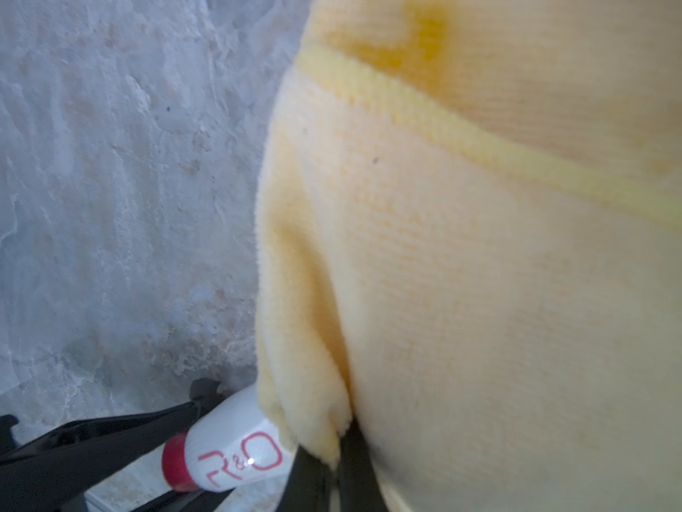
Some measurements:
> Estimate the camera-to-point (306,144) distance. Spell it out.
six centimetres
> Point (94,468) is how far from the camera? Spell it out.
ten centimetres
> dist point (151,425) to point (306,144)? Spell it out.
thirteen centimetres
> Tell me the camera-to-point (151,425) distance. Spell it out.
twelve centimetres
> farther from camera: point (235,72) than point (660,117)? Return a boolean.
true
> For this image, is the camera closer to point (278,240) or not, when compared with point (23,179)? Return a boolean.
true
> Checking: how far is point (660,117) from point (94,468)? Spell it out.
nineteen centimetres
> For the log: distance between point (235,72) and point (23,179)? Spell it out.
fifteen centimetres
